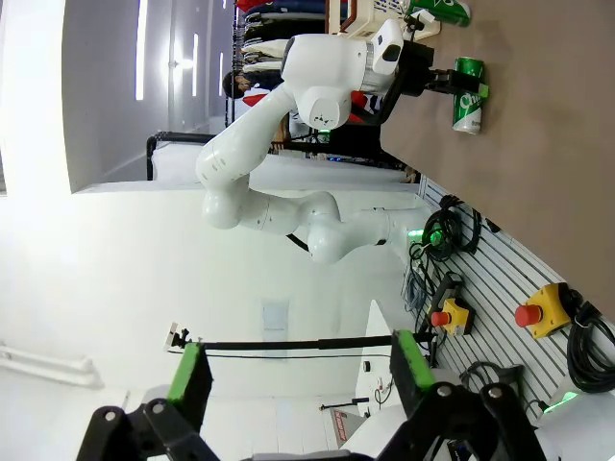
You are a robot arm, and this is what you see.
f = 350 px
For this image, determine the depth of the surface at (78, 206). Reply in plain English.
1.79m.

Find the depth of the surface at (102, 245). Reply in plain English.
Around 1.88m.

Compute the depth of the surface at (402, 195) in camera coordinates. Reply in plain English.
That's 2.10m.

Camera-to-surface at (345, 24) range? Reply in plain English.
It's roughly 0.68m from the lens.

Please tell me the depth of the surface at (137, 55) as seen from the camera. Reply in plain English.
Around 2.60m.

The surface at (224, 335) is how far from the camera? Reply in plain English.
Roughly 2.18m.

